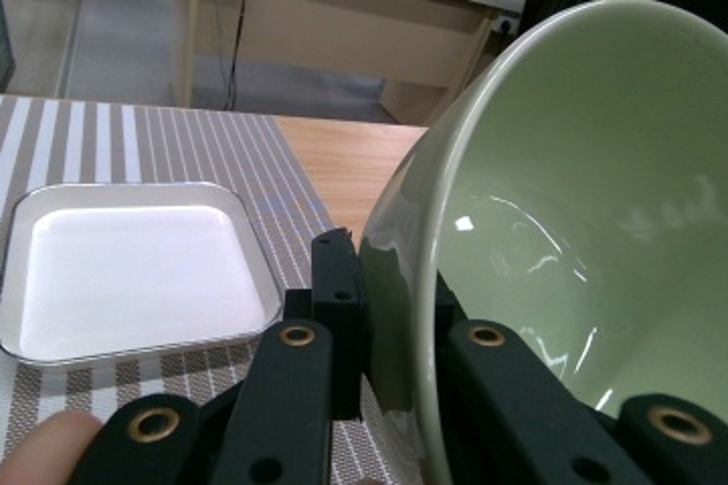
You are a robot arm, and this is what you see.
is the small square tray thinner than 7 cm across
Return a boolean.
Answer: False
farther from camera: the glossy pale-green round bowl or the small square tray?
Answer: small square tray
